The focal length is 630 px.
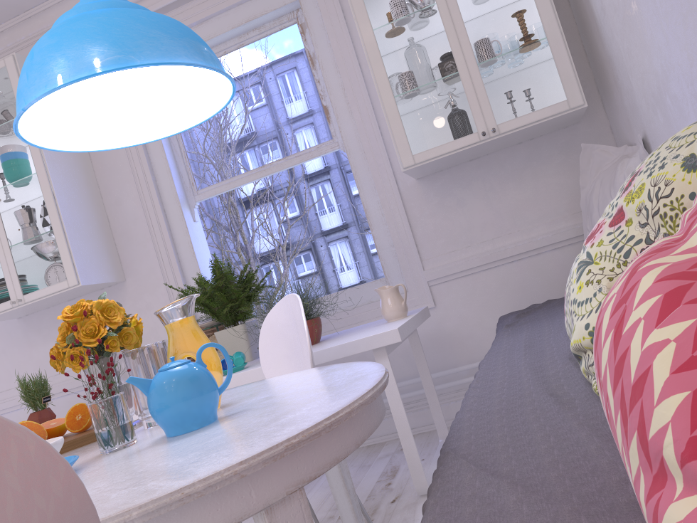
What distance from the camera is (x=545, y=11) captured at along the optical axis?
2.65 metres

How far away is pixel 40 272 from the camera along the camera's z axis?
133 inches

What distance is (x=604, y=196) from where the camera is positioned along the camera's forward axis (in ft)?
8.62

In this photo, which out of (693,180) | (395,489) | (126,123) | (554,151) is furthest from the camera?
(554,151)

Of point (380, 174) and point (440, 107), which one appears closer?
point (440, 107)

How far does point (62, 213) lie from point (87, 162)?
0.47 metres

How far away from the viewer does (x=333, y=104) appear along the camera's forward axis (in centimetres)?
335

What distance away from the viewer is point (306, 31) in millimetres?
3478

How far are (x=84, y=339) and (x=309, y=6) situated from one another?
2.50 metres

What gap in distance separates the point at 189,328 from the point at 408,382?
1949 millimetres

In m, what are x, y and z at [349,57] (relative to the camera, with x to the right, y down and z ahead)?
(0.01, -1.06, 3.28)

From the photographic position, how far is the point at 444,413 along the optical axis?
10.5ft

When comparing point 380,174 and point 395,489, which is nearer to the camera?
point 395,489

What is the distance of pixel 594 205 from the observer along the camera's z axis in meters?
2.69

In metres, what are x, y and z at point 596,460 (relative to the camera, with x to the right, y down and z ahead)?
(0.33, 0.27, 0.85)

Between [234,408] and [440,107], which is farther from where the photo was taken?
[440,107]

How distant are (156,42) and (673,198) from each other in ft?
3.72

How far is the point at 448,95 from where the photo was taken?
2.77m

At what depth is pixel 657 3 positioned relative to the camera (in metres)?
1.74

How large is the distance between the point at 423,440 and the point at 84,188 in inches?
91.7

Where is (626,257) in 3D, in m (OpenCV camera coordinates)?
(0.50, -0.01, 1.13)

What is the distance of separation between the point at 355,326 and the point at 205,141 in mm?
1489

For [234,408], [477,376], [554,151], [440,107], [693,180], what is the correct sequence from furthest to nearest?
[554,151] → [440,107] → [477,376] → [234,408] → [693,180]
